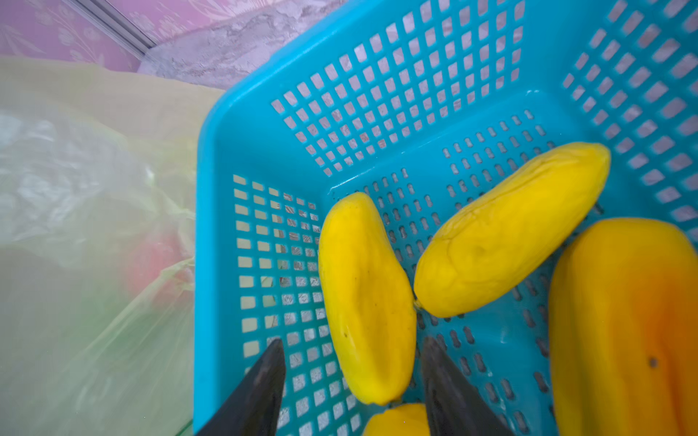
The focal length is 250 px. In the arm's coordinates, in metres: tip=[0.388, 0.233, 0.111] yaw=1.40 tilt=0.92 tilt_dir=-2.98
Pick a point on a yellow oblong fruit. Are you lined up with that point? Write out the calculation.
Yellow oblong fruit: pixel (500, 237)
Where the gripper would land if lowered straight down: (383, 340)
Error right in the image ~ 0.067 m
Error up in the image ~ 0.048 m
Image right, in the arm's axes = (cos(yaw), sin(yaw)) = (cos(1.40), sin(1.40)) = (0.170, 0.985)
Image up, in the arm's axes = (-sin(yaw), cos(yaw)) = (-0.985, 0.170)
Move = error right * image right + error up * image up = 0.067 * (0.170, 0.985) + 0.048 * (-0.985, 0.170) = (-0.036, 0.074) m
Target = tip + move = (0.388, 0.233) + (-0.036, 0.074) = (0.352, 0.307) m
Distance to move = sqrt((-0.036)**2 + 0.074**2) = 0.082 m
Lined up (within 0.02 m)? 0.082 >= 0.02, so no
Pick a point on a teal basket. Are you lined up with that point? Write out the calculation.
Teal basket: pixel (413, 99)
Where the gripper would land if lowered straight down: (383, 340)
Error right in the image ~ 0.032 m
Error up in the image ~ 0.152 m
Image right, in the arm's axes = (cos(yaw), sin(yaw)) = (cos(1.40), sin(1.40)) = (0.170, 0.985)
Image up, in the arm's axes = (-sin(yaw), cos(yaw)) = (-0.985, 0.170)
Move = error right * image right + error up * image up = 0.032 * (0.170, 0.985) + 0.152 * (-0.985, 0.170) = (-0.144, 0.057) m
Target = tip + move = (0.388, 0.233) + (-0.144, 0.057) = (0.244, 0.290) m
Distance to move = sqrt((-0.144)**2 + 0.057**2) = 0.155 m
Lined up (within 0.02 m)? 0.155 >= 0.02, so no
